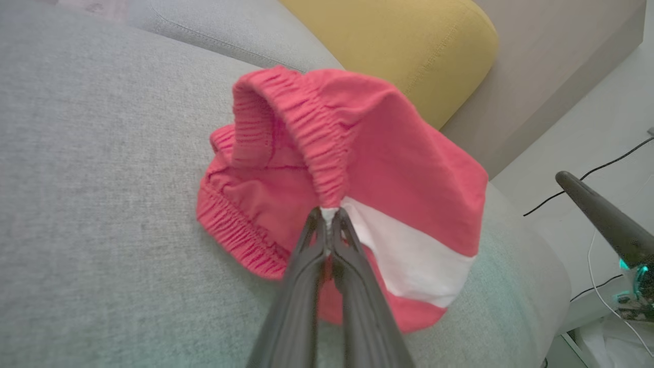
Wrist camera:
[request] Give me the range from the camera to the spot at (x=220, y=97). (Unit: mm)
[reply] 231 mm
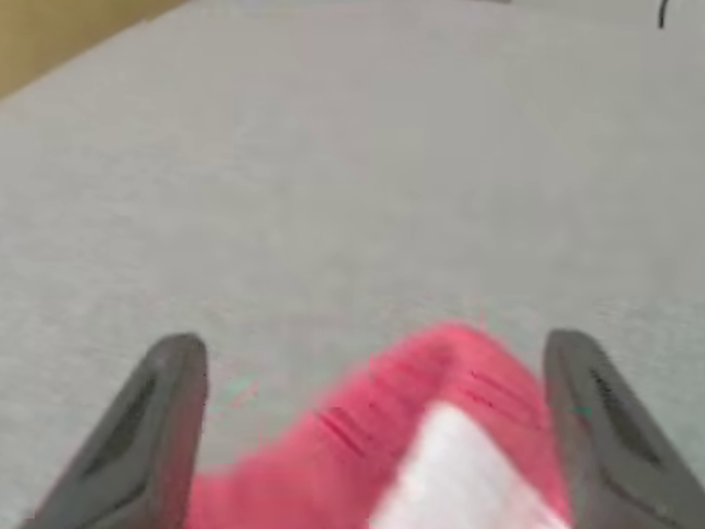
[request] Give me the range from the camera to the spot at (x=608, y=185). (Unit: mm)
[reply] 324 mm
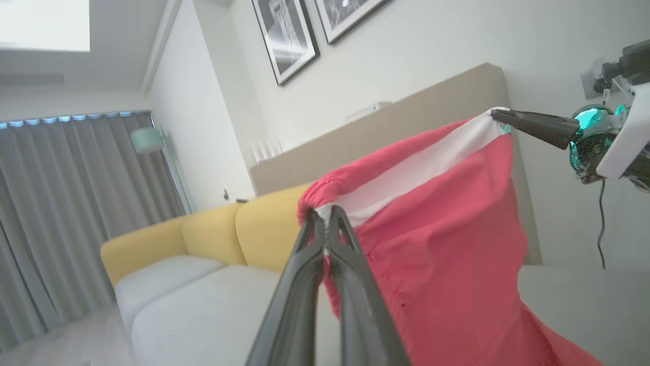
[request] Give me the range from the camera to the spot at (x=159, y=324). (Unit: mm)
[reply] 899 mm
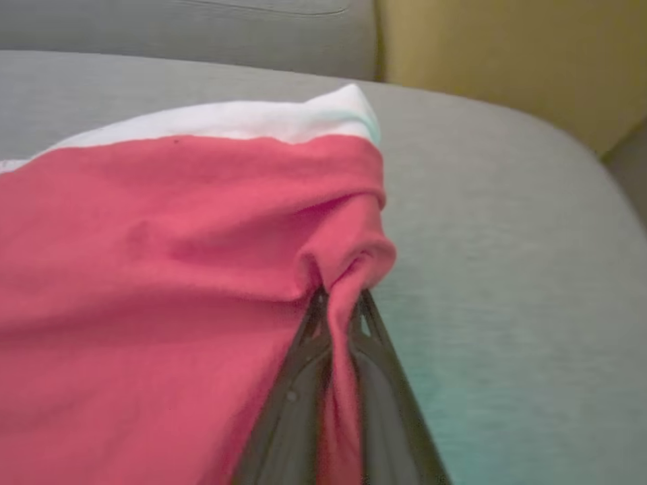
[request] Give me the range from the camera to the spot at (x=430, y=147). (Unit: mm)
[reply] 229 mm
